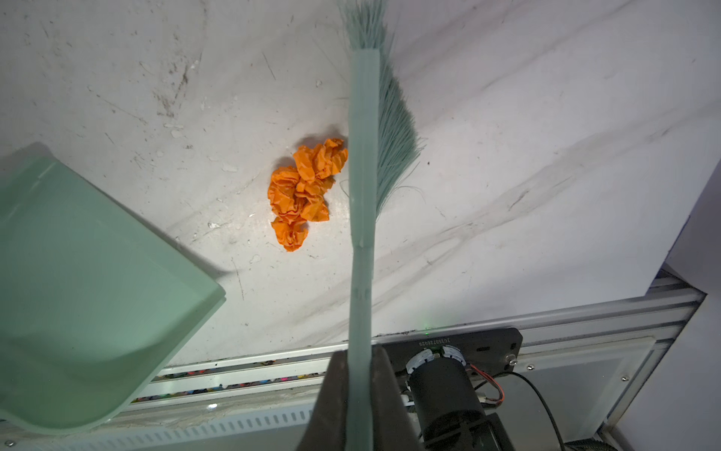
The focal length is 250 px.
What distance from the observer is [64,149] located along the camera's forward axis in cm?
16.3

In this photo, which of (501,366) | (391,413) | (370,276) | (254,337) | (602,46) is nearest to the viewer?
(391,413)

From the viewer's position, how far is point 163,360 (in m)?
0.197

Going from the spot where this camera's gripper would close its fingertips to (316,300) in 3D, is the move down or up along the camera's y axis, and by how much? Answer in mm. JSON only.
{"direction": "down", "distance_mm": 22}

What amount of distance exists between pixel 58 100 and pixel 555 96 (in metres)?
0.321

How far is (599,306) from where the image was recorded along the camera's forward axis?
0.284m

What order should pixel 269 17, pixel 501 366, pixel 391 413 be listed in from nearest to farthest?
1. pixel 391 413
2. pixel 269 17
3. pixel 501 366

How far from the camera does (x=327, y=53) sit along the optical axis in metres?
0.154

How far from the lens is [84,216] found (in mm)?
183

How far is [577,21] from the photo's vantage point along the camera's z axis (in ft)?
0.524

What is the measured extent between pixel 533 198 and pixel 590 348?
236 mm

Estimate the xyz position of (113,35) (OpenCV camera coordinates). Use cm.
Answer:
(-13.5, -9.5, 14.1)

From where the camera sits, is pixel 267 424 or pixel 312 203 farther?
pixel 267 424

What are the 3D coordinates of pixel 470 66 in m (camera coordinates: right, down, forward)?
(0.075, -0.093, 0.165)

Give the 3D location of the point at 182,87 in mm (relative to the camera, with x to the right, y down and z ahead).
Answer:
(-106, -75, 155)

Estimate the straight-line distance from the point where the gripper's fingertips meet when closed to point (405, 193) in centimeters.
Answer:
13.2

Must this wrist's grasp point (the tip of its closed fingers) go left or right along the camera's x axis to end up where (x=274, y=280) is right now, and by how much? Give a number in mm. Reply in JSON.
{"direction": "left", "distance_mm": 71}

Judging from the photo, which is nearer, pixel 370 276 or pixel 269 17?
pixel 370 276

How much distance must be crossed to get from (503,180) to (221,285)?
25.0cm

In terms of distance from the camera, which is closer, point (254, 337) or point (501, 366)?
point (254, 337)

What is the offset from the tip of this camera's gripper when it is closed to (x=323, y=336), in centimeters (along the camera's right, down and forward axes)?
(-3.2, 6.3, 16.5)

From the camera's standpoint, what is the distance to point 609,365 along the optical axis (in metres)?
0.332

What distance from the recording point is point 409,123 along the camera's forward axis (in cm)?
17.7

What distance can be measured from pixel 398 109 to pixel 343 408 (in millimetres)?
160

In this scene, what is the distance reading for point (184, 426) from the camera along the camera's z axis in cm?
30.1

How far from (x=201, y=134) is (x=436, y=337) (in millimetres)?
281

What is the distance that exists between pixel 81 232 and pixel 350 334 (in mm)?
224
